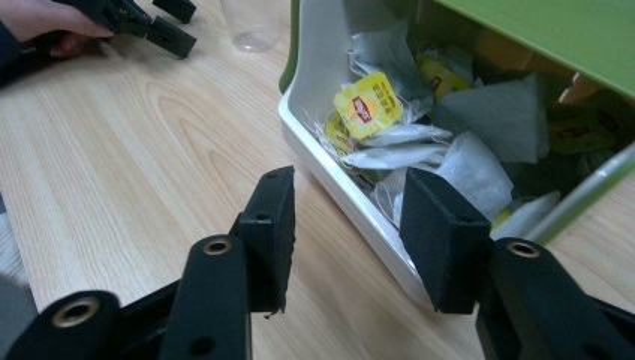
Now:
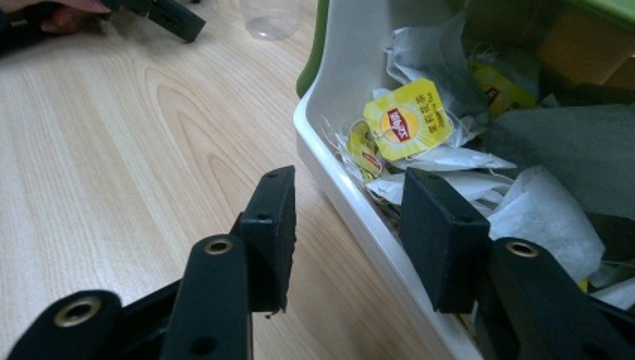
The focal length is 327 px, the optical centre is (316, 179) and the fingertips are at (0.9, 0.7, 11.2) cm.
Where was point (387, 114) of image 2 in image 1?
[352, 102]
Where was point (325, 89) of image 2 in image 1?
[303, 86]
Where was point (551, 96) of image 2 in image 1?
[479, 79]
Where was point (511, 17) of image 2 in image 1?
[448, 20]
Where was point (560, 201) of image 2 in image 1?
[483, 155]
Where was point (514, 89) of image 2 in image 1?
[453, 77]
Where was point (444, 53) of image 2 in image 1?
[393, 51]
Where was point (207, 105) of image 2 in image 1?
[204, 111]
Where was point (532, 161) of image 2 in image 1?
[465, 129]
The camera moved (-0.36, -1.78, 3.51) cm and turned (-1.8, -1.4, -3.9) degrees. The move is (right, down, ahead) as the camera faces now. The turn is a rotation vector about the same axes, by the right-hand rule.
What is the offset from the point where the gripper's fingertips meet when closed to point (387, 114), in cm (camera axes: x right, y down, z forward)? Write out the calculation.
Same point in image 1: (352, 102)
Lens distortion: small
Corrected for the turn = (352, 102) rotated by (1.8, 1.4, 3.9) degrees = (366, 94)
Disparity in x = 366 - 387 = -21 px
Pixels from centre = 366 - 316 = 50 px
Depth = (focal length * move right - pixels from centre * move ahead) / disparity = (327 * (-0.36) - 50 * 3.51) / (-21) = (-117.72 - 175.5) / (-21) = -293.22 / (-21) = 14.0 cm
Right of the camera = (x - centre x) * depth / focal length = (387 - 316) * 14.0 / 327 = 3.0 cm
Down from the camera = (y - centre y) * depth / focal length = (114 - 179) * 14.0 / 327 = -2.8 cm
Offset = (right, down, depth) - fingertips = (3.0, -2.8, 14.0) - (0.9, 0.7, 11.2) = (2.1, -3.5, 2.8) cm
If I closed now, would that point be between the fingertips? no
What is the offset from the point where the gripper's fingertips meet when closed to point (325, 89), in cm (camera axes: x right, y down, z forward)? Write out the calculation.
Same point in image 1: (303, 86)
Lens distortion: small
Corrected for the turn = (303, 86) rotated by (1.8, 1.4, 3.9) degrees = (318, 74)
Disparity in y = 74 - 89 = -15 px
Pixels from centre = 74 - 179 = -105 px
Depth = (focal length * move down - pixels from centre * move ahead) / disparity = (327 * (-1.78) - (-105) * 3.51) / (-15) = (-582.06 - (-368.55)) / (-15) = -213.51 / (-15) = 14.2 cm
Right of the camera = (x - centre x) * depth / focal length = (325 - 316) * 14.2 / 327 = 0.4 cm
Down from the camera = (y - centre y) * depth / focal length = (89 - 179) * 14.2 / 327 = -3.9 cm
Offset = (right, down, depth) - fingertips = (0.4, -3.9, 14.2) - (0.9, 0.7, 11.2) = (-0.5, -4.6, 3.0) cm
If I closed now, would that point be between the fingertips? no
